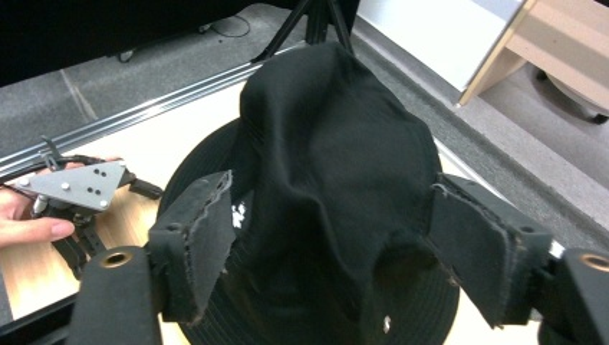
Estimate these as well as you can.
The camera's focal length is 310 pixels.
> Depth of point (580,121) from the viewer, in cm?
152.1 cm or so.
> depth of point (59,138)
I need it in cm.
121.6 cm, roughly.
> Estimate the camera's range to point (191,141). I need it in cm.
Roughly 50.2 cm from the viewpoint.
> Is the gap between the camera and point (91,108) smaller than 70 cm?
No.
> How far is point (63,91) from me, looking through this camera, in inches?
53.4 in.
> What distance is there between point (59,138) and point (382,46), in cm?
Best guess: 156.1 cm.
